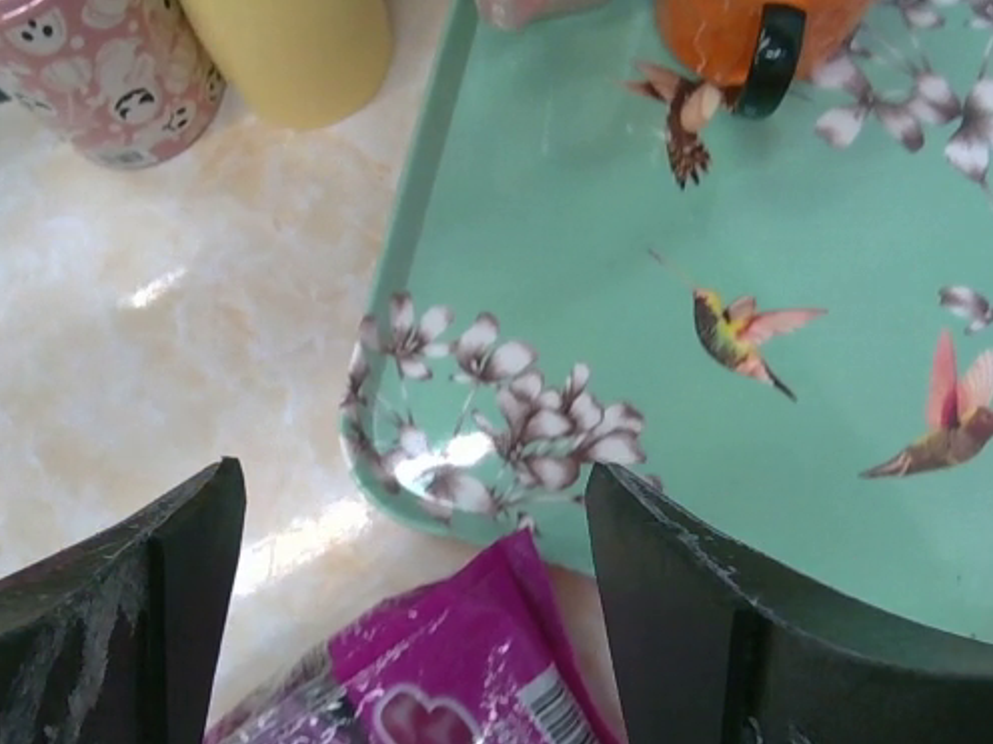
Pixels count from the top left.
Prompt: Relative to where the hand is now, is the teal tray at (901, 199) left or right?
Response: right

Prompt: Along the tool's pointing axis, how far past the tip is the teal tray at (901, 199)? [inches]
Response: 7.2

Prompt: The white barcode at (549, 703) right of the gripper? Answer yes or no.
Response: Yes

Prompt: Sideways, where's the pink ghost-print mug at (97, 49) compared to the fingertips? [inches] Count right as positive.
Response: -4.8

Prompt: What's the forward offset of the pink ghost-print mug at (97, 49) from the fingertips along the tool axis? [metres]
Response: 0.198

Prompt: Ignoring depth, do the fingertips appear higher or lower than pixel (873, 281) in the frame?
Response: Lower

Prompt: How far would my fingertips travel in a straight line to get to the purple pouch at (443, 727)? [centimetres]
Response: 14.2

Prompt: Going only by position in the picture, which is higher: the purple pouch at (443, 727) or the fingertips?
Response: The fingertips

